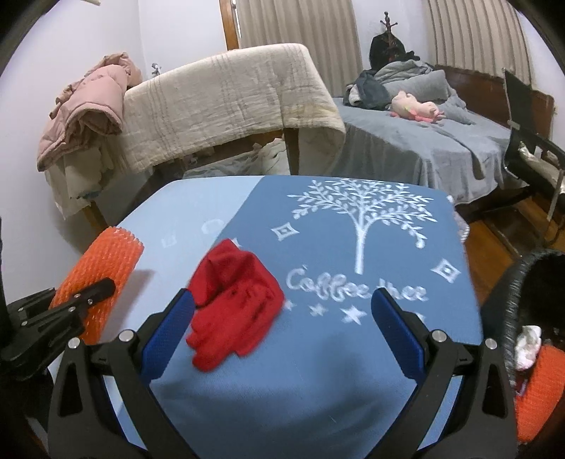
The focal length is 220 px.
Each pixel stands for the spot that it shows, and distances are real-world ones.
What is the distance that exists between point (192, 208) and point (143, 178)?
1732 mm

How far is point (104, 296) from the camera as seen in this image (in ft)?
0.465

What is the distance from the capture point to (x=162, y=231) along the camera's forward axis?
0.302m

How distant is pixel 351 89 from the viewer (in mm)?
1319

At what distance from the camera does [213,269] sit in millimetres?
183

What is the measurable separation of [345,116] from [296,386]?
1245 millimetres

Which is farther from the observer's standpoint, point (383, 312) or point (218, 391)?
point (218, 391)

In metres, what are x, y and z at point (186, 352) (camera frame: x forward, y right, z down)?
(0.151, -0.082, 0.103)

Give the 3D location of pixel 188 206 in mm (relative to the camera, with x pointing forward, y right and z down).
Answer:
(348, -164, -44)

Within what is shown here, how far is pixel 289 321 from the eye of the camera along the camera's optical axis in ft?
0.547

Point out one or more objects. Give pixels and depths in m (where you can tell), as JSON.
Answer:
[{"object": "pink jacket", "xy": [88, 106]}, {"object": "blanket-draped chair", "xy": [230, 99], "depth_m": 0.506}, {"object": "black bin", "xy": [512, 282]}, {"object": "bed", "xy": [424, 141], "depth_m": 0.616}, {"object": "crumpled red cloth", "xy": [237, 300], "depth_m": 0.172}]

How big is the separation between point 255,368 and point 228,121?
59.3 cm

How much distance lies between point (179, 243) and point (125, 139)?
1.645 ft

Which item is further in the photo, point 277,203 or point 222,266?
point 277,203

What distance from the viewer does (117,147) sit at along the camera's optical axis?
0.489 m

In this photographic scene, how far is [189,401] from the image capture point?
0.381 ft

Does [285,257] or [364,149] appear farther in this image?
[364,149]

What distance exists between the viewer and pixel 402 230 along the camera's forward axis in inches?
8.99
